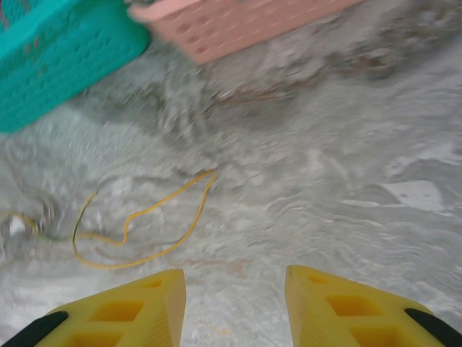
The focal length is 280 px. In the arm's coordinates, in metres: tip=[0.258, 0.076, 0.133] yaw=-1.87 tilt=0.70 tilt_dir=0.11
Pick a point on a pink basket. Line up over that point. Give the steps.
Pink basket: pixel (211, 29)
Going straight down, the gripper lands at: (287, 250)
Offset right in the picture ≈ -0.038 m
Offset up in the picture ≈ 0.156 m
Picture right, in the arm's axes = (cos(yaw), sin(yaw)) = (cos(-1.87), sin(-1.87)) = (-0.295, -0.956)
Picture up, in the arm's axes = (-sin(yaw), cos(yaw)) = (0.956, -0.295)
Move = offset right · picture right + offset up · picture up = -0.038 · (-0.295, -0.956) + 0.156 · (0.956, -0.295) = (0.160, -0.010) m
New position = tip + move = (0.258, 0.076) + (0.160, -0.010) = (0.418, 0.066) m
Length of the move = √(0.160² + (-0.010)²) = 0.160 m
Lined up before the move (within 0.02 m)? 0.160 ≥ 0.02, so no
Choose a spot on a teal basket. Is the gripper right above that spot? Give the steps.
Teal basket: pixel (61, 45)
Going straight down, the gripper lands at: (287, 250)
Offset right in the picture ≈ -0.142 m
Offset up in the picture ≈ 0.150 m
Picture right, in the arm's axes = (cos(yaw), sin(yaw)) = (cos(-1.87), sin(-1.87)) = (-0.295, -0.956)
Picture up, in the arm's axes = (-sin(yaw), cos(yaw)) = (0.956, -0.295)
Move = offset right · picture right + offset up · picture up = -0.142 · (-0.295, -0.956) + 0.150 · (0.956, -0.295) = (0.185, 0.092) m
New position = tip + move = (0.258, 0.076) + (0.185, 0.092) = (0.443, 0.168) m
Length of the move = √(0.185² + 0.092²) = 0.207 m
Lined up (within 0.02 m)? 0.207 ≥ 0.02, so no
